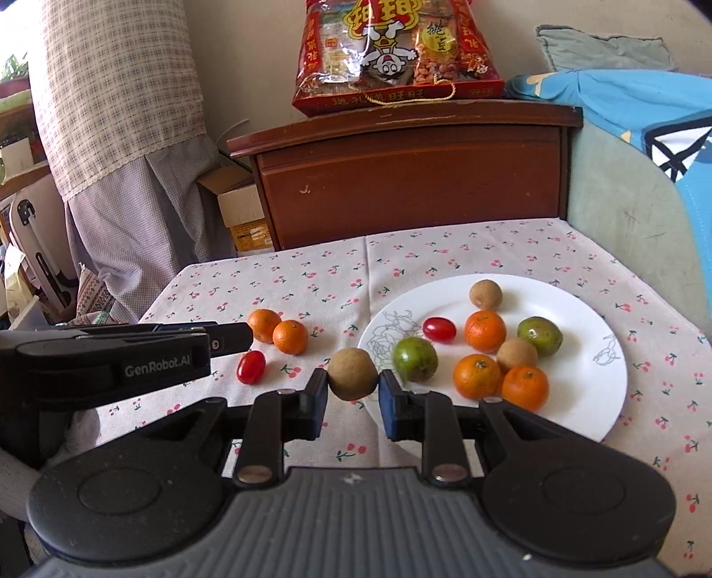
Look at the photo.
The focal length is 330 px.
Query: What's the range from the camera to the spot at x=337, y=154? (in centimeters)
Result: Roughly 40.8 cm.
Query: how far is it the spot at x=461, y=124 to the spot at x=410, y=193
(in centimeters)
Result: Approximately 11.8 cm.
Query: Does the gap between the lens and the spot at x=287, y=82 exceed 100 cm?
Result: No
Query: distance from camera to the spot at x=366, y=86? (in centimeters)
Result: Roughly 51.8 cm from the viewpoint.
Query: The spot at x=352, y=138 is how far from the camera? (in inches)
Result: That's 15.4 in.
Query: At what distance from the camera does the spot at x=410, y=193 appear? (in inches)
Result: It's about 16.8 in away.
